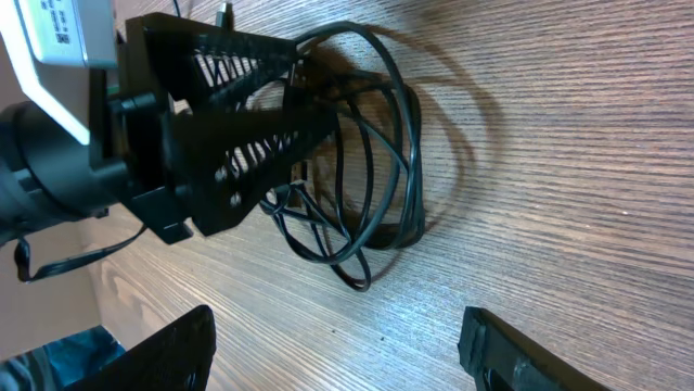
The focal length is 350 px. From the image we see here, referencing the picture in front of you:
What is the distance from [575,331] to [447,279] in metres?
0.06

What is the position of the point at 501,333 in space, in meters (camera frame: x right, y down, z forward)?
(0.034, 0.030, 0.076)

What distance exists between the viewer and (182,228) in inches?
6.45

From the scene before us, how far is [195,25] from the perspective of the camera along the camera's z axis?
185 mm

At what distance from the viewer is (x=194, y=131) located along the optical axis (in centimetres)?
13.6

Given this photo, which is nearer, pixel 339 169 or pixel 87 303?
pixel 339 169

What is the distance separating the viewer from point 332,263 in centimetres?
23.1

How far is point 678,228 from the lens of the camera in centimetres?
12.1

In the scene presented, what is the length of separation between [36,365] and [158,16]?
65.62 inches

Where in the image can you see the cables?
(373, 186)

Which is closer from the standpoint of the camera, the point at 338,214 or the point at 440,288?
the point at 440,288

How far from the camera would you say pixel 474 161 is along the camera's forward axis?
0.531 feet

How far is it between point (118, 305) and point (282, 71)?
0.69 metres

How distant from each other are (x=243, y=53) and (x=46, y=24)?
0.307 feet

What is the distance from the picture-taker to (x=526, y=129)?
0.14 metres

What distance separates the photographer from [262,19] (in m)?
0.23

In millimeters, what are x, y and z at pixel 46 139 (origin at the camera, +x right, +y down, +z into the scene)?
(-128, -24, 149)

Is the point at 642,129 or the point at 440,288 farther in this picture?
the point at 440,288
